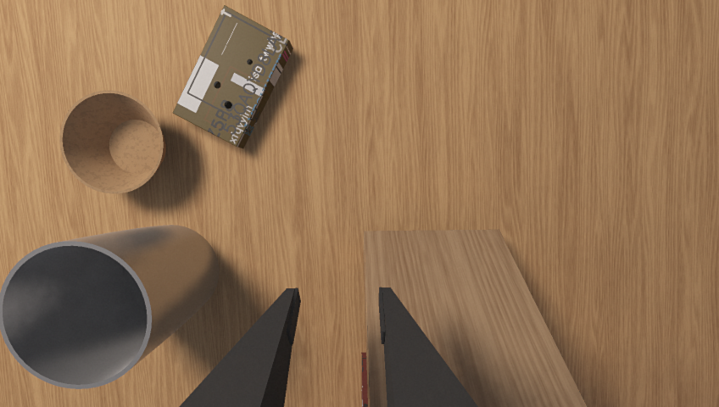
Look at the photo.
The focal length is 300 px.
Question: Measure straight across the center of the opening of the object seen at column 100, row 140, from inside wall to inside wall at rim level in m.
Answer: 0.08 meters

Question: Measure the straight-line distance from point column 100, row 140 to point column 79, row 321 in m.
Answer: 0.14 meters

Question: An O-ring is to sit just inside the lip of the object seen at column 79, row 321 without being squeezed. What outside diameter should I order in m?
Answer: 0.08 meters

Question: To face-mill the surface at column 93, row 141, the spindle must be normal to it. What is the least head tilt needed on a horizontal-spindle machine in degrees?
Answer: 30 deg

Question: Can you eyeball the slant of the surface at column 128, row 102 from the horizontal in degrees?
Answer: 61 deg

